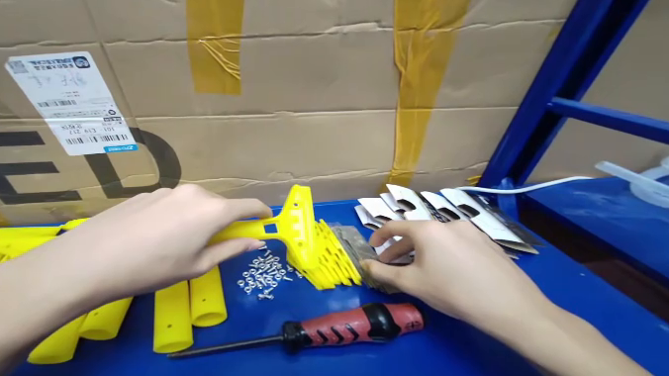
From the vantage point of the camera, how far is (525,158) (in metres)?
0.459

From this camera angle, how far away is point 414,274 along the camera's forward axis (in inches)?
10.01

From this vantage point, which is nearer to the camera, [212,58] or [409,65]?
[212,58]

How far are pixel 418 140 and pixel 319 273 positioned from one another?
241mm

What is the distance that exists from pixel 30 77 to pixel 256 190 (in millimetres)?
271

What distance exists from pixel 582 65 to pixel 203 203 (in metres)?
0.419

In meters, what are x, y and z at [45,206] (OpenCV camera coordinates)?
(-0.363, 0.033, 0.334)

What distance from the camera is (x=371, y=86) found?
1.088ft

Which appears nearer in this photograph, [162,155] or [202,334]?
[202,334]

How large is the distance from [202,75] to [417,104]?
0.776 feet

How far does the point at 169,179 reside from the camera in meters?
0.347

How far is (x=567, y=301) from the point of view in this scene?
1.109 feet

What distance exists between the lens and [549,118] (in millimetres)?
403

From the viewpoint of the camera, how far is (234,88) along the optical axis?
285 millimetres

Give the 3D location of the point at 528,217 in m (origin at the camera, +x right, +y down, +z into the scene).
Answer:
(0.260, 0.053, 0.497)

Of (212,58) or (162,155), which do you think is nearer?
(212,58)

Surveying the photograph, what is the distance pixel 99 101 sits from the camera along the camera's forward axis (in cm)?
25.7

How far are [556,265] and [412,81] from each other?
0.951 feet

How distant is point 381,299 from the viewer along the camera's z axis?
31.0cm

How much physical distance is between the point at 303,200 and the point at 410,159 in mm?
196

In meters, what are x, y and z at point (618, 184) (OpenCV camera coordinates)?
(0.410, -0.009, 0.554)
